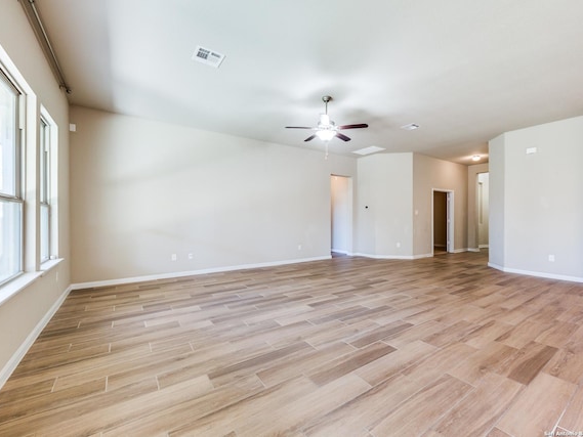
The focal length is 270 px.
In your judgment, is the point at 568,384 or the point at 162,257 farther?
the point at 162,257

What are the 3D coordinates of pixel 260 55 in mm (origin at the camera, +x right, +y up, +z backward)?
(-330, 1801, -2952)

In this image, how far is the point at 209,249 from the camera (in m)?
5.59

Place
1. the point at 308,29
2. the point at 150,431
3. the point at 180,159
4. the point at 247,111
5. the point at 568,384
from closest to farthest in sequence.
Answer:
the point at 150,431
the point at 568,384
the point at 308,29
the point at 247,111
the point at 180,159

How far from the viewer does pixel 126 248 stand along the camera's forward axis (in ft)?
15.8

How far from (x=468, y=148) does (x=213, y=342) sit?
7366mm

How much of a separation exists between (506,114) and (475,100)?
1.01 metres

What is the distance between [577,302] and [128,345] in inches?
216

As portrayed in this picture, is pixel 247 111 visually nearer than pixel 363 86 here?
No

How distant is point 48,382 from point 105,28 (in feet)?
10.1

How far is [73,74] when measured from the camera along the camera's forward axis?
349 cm

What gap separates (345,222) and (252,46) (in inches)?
240

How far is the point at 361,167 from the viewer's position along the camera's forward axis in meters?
7.93

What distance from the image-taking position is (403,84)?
3470 millimetres

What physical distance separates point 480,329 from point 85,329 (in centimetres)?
411

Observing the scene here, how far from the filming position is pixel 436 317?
9.76 ft

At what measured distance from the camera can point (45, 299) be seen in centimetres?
303

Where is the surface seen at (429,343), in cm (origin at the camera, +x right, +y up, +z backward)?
(128, -115, -238)

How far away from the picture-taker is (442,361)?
207cm

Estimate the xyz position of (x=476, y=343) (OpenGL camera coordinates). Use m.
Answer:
(1.72, -1.15, -2.37)

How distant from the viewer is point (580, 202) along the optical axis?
4464 millimetres

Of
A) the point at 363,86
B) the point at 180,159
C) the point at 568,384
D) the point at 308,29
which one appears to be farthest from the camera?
the point at 180,159
